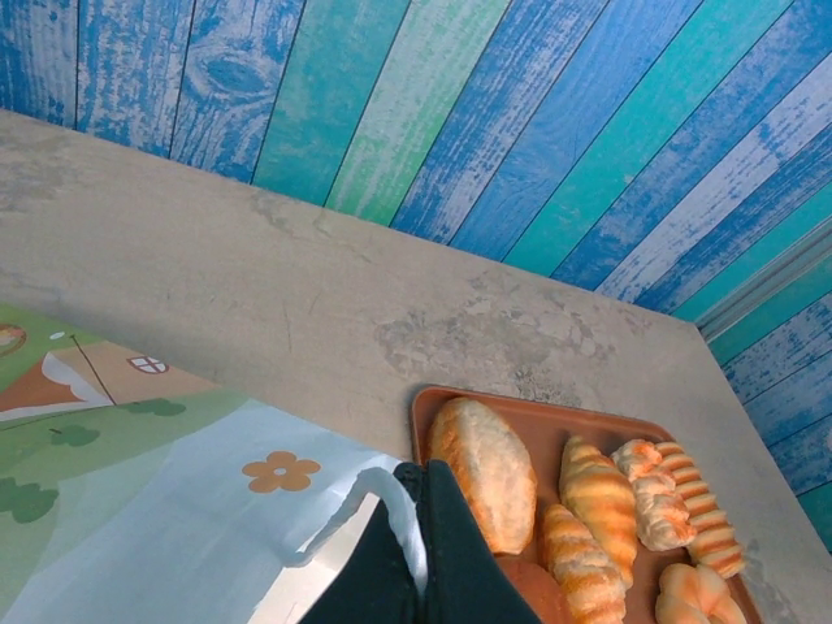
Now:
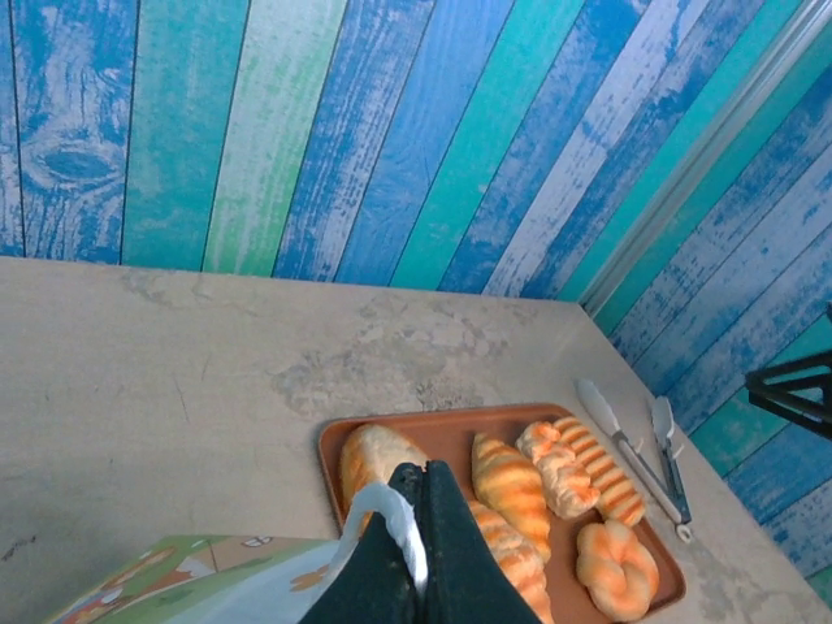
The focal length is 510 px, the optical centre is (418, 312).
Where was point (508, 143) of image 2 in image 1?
[671, 134]
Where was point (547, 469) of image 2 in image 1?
[643, 493]
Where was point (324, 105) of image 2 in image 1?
[487, 56]
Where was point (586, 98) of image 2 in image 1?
[776, 96]
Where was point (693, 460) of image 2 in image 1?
[800, 526]
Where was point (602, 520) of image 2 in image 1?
[692, 563]
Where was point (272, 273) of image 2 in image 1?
[390, 223]
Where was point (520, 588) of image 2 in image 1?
[597, 611]
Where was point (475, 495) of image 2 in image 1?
[560, 499]
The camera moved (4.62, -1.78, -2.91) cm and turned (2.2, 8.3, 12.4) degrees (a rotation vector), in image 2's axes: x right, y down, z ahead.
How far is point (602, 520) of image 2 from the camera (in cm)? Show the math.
Same point in image 1: (692, 563)
Lens distortion: small
Without the rotation = (692, 563) rotated by (-2.2, -8.3, -12.4) degrees = (653, 515)
Disparity in x = 653 - 602 = 51 px
Pixels from centre = 653 - 418 = 235 px
Depth = (focal length * move right - pixels from centre * move ahead) / disparity = (510 * 4.62 - 235 * (-2.91)) / 51 = (2356.2 - (-683.85)) / 51 = 3040.05 / 51 = 59.6 cm
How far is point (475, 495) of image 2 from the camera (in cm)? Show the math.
Same point in image 1: (560, 499)
Lens distortion: small
Without the rotation = (560, 499) rotated by (-2.2, -8.3, -12.4) degrees = (523, 488)
Disparity in x = 523 - 475 = 48 px
Pixels from centre = 523 - 418 = 105 px
Depth = (focal length * move right - pixels from centre * move ahead) / disparity = (510 * 4.62 - 105 * (-2.91)) / 48 = (2356.2 - (-305.55)) / 48 = 2661.75 / 48 = 55.5 cm
